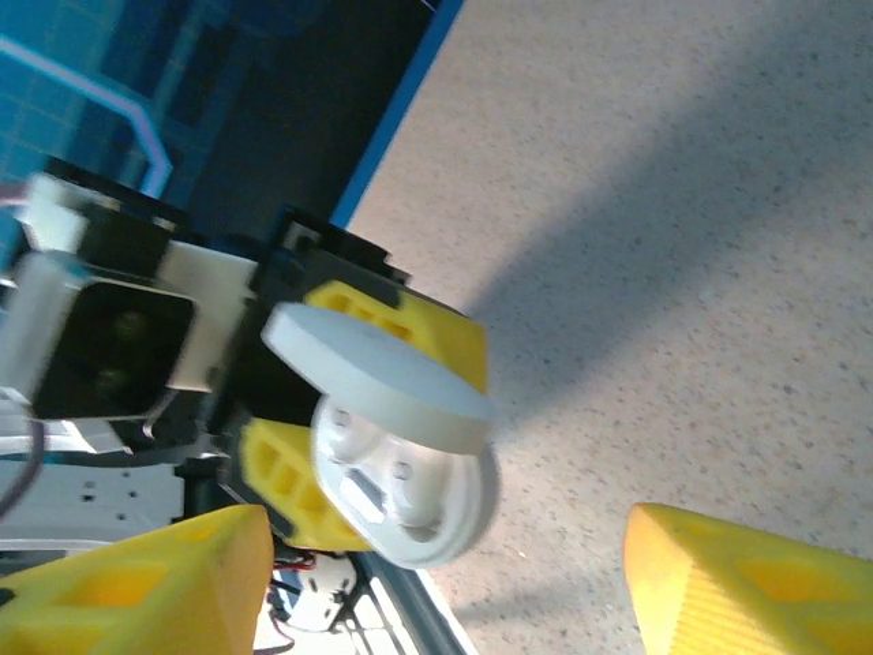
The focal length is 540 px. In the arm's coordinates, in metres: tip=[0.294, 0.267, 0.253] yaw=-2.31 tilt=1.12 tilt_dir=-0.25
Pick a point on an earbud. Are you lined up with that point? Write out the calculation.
Earbud: at (419, 470)
Going straight down, the gripper lands at: (810, 567)
Gap right in the image ≈ -0.021 m
Gap up in the image ≈ 0.016 m
Image right, in the arm's axes = (cos(yaw), sin(yaw)) = (cos(-2.31), sin(-2.31)) = (-0.674, -0.739)
Image up, in the arm's axes = (-sin(yaw), cos(yaw)) = (0.739, -0.674)
Move = gap right * image right + gap up * image up = -0.021 * (-0.674, -0.739) + 0.016 * (0.739, -0.674) = (0.026, 0.005) m
Goal = tip + move = (0.294, 0.267) + (0.026, 0.005) = (0.320, 0.272) m
Length of the move = sqrt(0.026^2 + 0.005^2) = 0.026 m
Lined up (within 0.02 m)? 0.026 >= 0.02, so no
